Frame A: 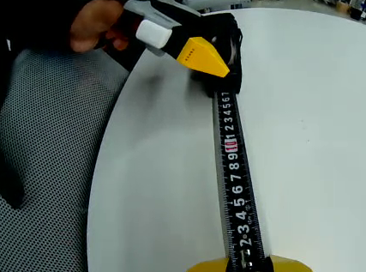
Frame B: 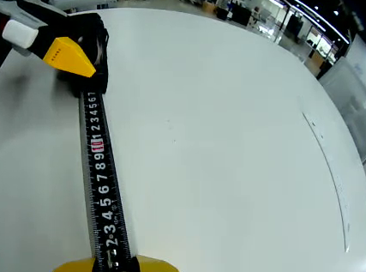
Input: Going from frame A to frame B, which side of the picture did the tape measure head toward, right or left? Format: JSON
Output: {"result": "left"}
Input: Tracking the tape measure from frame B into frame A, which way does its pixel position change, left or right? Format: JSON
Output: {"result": "right"}
